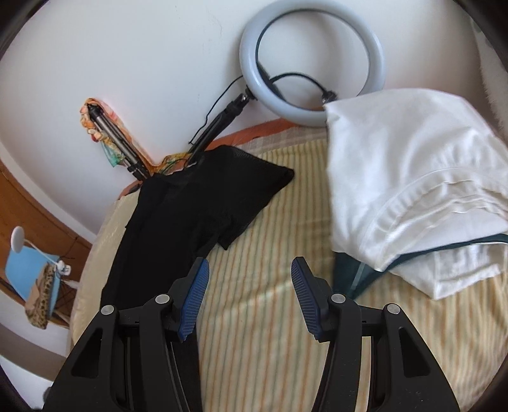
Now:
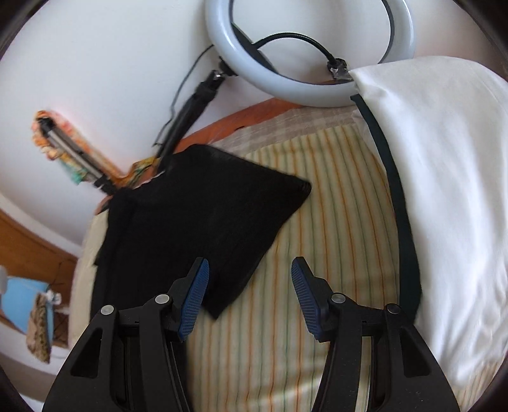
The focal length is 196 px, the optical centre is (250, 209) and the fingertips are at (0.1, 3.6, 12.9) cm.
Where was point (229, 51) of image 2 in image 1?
[252, 82]
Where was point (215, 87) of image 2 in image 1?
[241, 106]
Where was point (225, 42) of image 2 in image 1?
[251, 75]
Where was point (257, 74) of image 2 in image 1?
[271, 100]
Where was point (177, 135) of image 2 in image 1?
[208, 137]
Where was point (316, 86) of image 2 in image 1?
[311, 112]
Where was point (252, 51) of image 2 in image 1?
[269, 84]
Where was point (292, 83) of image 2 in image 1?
[295, 109]
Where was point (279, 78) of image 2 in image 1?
[286, 104]
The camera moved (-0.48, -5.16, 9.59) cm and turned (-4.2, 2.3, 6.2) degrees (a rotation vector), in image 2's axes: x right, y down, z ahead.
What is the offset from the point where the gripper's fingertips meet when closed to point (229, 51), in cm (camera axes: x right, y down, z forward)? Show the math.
Same point in image 1: (252, 82)
Lens distortion: too large to triangulate
Depth by eye: about 15.8 cm
Right of the camera: about -2.3 cm
Down from the camera: about -16.9 cm
Offset = (right, down, depth) - fingertips = (-2.3, -16.9, 15.8) - (0.1, 3.6, 12.9) = (-2.4, -20.5, 2.9) cm
Is that point where the fingertips would close? no
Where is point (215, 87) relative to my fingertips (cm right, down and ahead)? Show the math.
Same point in image 1: (241, 106)
Lens distortion: too large to triangulate
Depth by eye: about 23.8 cm
Right of the camera: about -5.1 cm
Down from the camera: about -17.5 cm
Offset = (right, down, depth) - fingertips = (-5.1, -17.5, 23.8) - (0.1, 3.6, 12.9) = (-5.2, -21.1, 10.9) cm
Is that point where the fingertips would close? no
